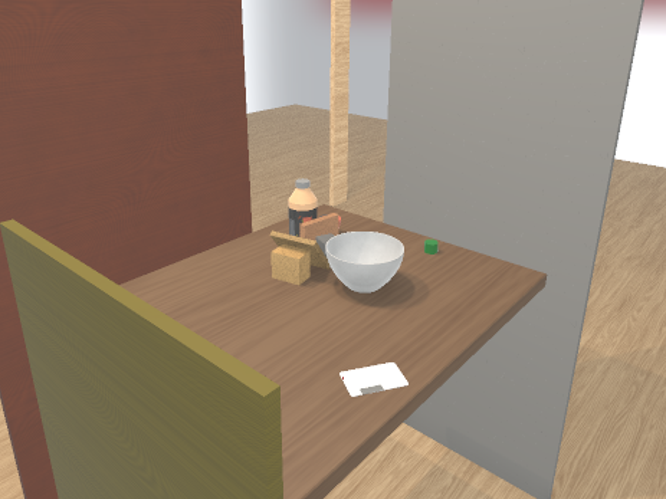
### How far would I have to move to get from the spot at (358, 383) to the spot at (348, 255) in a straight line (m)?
0.339

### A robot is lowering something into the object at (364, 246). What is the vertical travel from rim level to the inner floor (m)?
0.072

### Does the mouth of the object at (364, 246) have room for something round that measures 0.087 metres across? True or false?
true

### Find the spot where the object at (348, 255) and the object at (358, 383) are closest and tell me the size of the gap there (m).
0.180

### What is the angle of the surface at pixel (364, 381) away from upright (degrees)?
90

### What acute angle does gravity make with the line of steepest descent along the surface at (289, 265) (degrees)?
1

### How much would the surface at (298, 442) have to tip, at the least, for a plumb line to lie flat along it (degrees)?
90

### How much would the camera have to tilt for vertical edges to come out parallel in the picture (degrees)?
25

